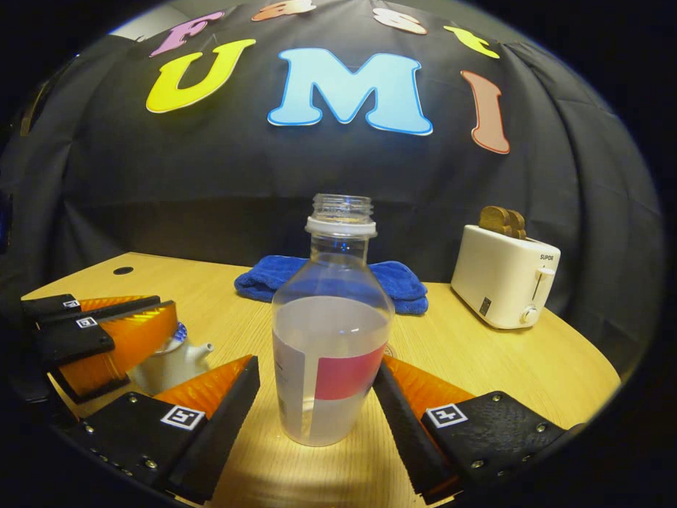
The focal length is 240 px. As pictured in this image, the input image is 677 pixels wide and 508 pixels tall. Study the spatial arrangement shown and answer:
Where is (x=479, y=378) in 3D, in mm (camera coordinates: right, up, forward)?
(170, -159, 196)

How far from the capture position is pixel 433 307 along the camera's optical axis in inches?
15.19

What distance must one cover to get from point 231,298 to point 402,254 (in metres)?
0.361

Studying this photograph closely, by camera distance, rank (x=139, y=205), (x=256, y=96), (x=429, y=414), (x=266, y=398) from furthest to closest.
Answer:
1. (x=139, y=205)
2. (x=256, y=96)
3. (x=266, y=398)
4. (x=429, y=414)

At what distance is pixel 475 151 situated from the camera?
0.433 metres

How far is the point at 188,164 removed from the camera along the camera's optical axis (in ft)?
1.332

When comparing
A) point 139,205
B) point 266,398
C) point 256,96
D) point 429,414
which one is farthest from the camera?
point 139,205

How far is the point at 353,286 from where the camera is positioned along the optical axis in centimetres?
8.8

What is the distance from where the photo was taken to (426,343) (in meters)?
0.275

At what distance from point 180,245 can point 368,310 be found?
0.566 m

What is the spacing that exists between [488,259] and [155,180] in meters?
0.734

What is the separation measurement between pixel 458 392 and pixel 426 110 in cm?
56.5

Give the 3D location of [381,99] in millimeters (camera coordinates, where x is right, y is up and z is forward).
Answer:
(105, 380, 392)

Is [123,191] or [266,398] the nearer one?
[266,398]

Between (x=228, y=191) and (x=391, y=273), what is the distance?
1.267 feet

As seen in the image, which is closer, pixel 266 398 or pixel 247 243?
pixel 266 398

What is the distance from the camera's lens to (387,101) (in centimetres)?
39.4

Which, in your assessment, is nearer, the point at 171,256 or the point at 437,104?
the point at 437,104

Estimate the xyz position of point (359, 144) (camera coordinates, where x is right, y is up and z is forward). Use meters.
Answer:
(0.048, 0.249, 0.420)

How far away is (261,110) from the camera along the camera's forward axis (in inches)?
15.10

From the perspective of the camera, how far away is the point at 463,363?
0.744 ft

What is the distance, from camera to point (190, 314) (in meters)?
0.280

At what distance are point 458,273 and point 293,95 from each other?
0.550 metres
